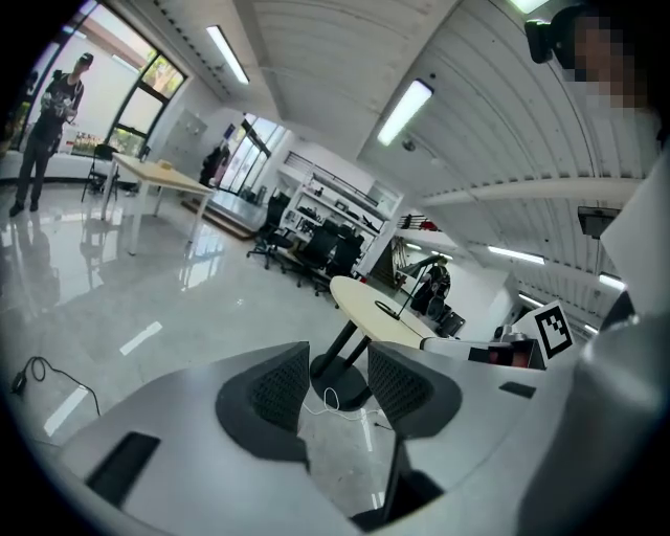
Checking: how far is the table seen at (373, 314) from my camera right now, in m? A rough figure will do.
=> roughly 0.81 meters
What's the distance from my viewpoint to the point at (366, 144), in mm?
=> roughly 2591 millimeters
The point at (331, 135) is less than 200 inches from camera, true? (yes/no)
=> yes
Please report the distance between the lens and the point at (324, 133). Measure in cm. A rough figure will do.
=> roughly 277 centimeters
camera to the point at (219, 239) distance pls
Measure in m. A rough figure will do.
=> roughly 2.24 meters
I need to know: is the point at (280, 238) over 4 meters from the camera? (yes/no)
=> no
